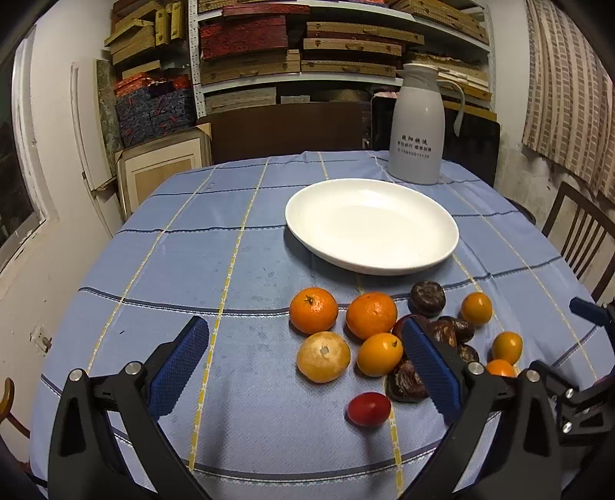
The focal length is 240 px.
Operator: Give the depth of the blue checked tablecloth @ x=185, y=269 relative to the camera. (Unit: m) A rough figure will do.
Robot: 0.29 m
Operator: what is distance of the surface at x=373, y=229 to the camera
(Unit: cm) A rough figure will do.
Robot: 34 cm
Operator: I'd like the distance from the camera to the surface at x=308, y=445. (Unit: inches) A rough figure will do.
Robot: 5 in
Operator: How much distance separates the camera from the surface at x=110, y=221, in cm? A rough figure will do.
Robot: 107 cm
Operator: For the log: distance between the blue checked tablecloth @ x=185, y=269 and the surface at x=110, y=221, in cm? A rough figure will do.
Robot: 129 cm
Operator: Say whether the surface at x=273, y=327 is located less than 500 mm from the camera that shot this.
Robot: Yes
